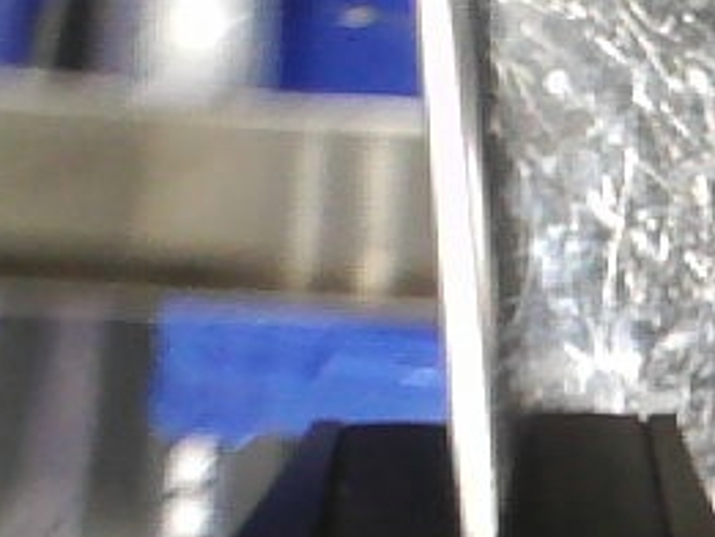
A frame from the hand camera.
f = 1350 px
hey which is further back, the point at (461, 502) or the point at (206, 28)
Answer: The point at (206, 28).
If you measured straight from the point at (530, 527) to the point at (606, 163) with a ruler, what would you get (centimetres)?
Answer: 6.2 centimeters.
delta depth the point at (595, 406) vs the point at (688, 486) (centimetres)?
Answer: 4.3 centimeters.
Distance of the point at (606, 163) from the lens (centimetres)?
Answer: 15.0 centimeters.
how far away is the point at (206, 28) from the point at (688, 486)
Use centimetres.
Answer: 28.4 centimeters.
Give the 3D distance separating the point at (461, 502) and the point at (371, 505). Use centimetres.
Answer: 0.7 centimeters.
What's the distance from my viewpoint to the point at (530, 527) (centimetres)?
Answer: 9.9 centimeters.
